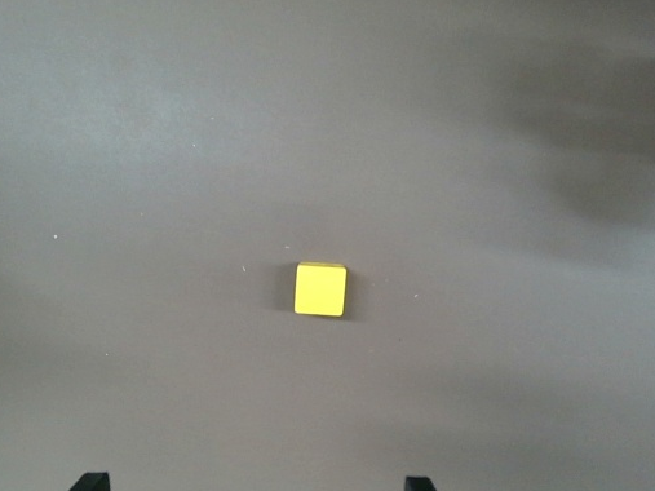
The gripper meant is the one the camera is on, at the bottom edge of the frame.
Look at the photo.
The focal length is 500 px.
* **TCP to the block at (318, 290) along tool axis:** 367 mm
